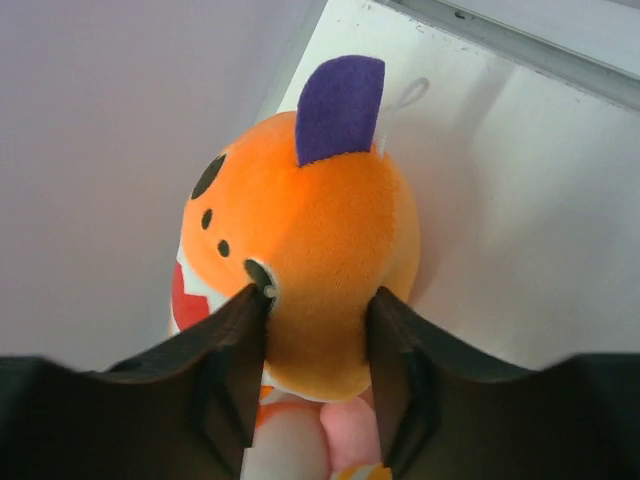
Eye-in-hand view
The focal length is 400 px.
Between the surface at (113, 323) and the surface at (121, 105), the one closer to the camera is the surface at (121, 105).
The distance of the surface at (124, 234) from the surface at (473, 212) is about 0.257 m.
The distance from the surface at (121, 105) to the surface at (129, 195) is 0.069 m.
